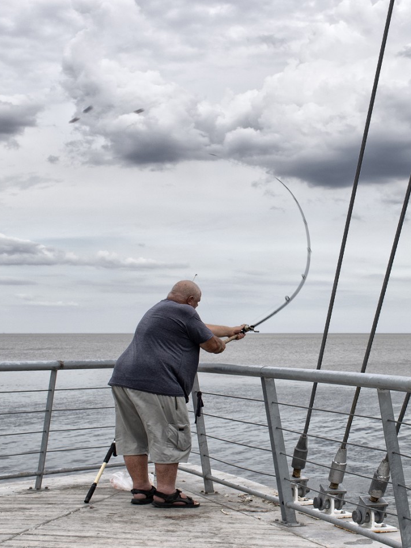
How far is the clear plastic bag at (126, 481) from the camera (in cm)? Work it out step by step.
Endpoints: (109, 479), (155, 483)
Actual size ≈ 32.8 cm
Size in pixels = √((155 - 109)² + (483 - 479)²) = 46 px
Focal length ≈ 760 px
Depth = focal length × actual size / size in pixels = 760 × 32.8 / 46 = 541.9 cm
